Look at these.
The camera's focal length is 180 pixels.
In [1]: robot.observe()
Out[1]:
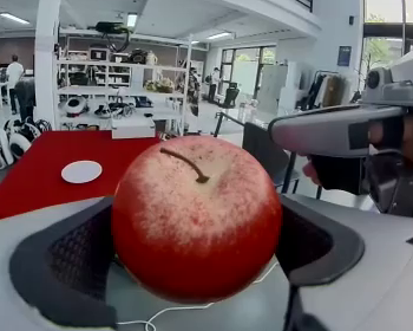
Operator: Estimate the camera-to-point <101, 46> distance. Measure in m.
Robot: ~1.90 m.
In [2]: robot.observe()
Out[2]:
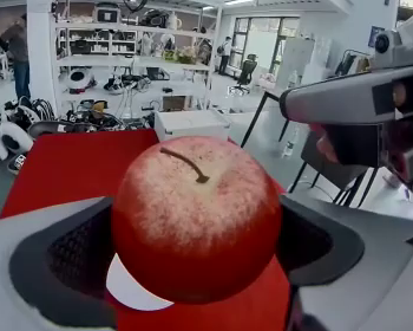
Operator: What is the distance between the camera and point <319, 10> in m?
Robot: ~2.86 m.
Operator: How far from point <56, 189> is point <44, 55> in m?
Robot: ~1.91 m.
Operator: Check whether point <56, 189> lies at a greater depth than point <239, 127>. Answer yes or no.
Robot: No.
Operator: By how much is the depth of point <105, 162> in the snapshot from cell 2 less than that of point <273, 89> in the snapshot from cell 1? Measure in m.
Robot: 3.95 m.
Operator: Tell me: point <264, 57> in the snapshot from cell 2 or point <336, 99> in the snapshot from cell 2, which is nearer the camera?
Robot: Point <336, 99> in the snapshot from cell 2.
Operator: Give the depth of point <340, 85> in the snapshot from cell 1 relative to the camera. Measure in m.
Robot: ~3.06 m.
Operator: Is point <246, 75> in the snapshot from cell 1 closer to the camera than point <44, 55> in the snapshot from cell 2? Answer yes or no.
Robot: No.
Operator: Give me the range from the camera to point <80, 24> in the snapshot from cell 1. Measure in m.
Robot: ~3.65 m.
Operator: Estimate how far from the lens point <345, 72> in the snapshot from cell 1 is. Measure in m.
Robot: ~3.04 m.
